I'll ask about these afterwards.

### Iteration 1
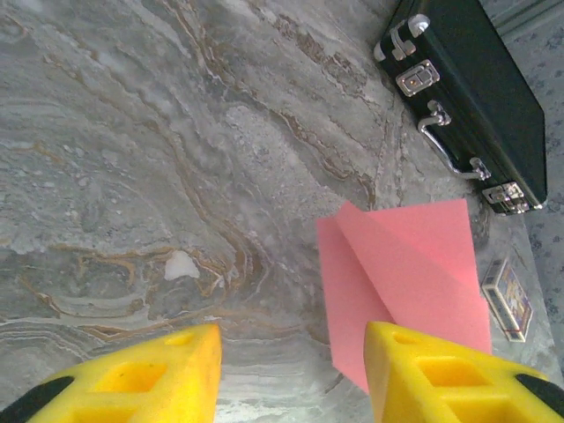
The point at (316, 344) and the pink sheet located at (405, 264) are 0.100m apart.
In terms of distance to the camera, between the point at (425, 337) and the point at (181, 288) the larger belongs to the point at (181, 288).
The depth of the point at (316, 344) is 0.259m.
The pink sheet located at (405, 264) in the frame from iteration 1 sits 0.203m from the camera.

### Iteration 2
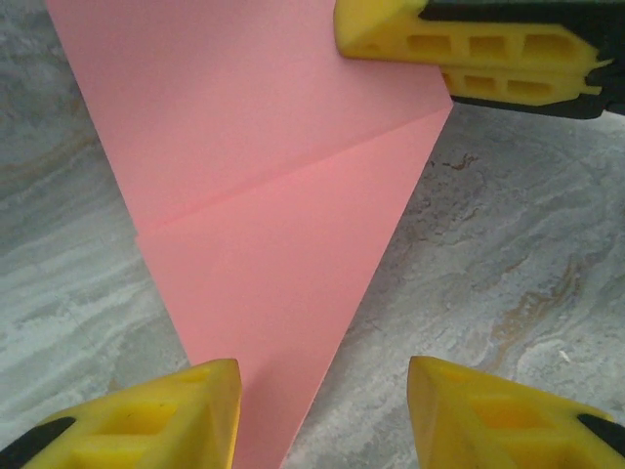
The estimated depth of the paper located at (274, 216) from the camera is 0.111m.
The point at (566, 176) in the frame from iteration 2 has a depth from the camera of 0.167m.

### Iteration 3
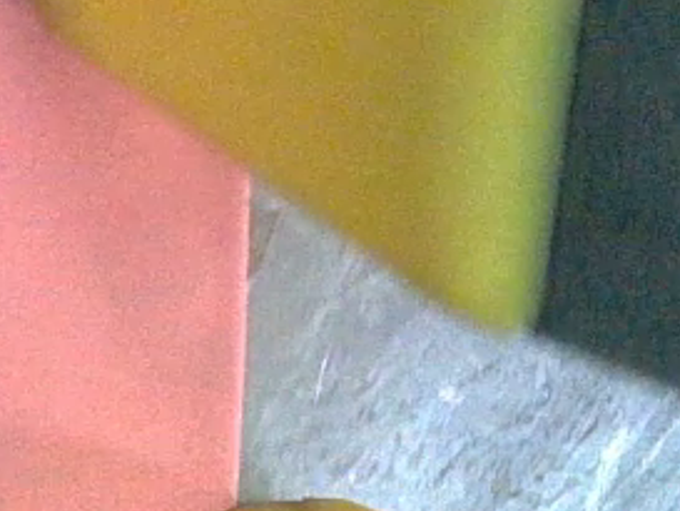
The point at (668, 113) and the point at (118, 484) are 0.057m apart.
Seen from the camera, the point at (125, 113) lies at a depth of 0.074m.
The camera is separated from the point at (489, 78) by 0.042m.
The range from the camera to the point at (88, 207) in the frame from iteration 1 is 0.187m.
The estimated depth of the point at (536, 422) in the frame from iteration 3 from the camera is 0.143m.
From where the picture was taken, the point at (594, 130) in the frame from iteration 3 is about 0.044m away.
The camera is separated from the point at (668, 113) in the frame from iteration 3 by 0.042m.
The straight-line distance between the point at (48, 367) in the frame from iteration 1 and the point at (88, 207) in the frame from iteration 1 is 0.081m.
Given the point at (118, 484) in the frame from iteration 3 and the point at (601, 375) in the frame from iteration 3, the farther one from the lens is the point at (601, 375) in the frame from iteration 3.
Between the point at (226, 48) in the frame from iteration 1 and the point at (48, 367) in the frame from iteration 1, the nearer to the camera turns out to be the point at (48, 367) in the frame from iteration 1.
